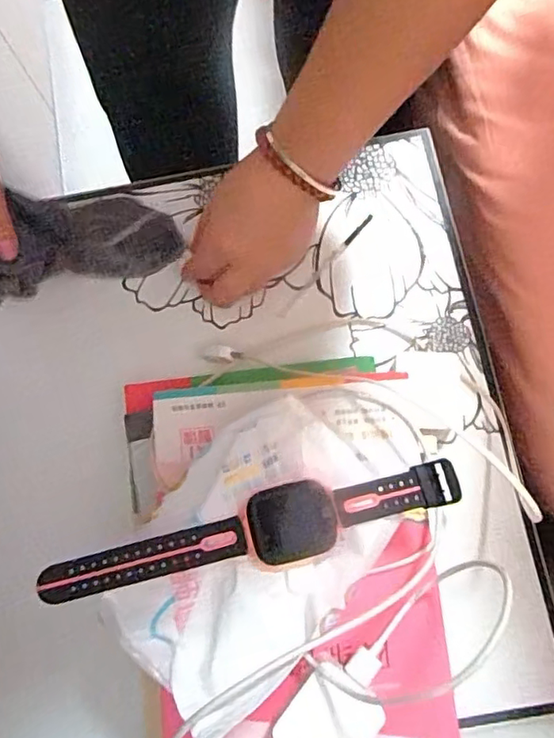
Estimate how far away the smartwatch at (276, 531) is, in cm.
30.2
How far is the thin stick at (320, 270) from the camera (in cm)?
45.6
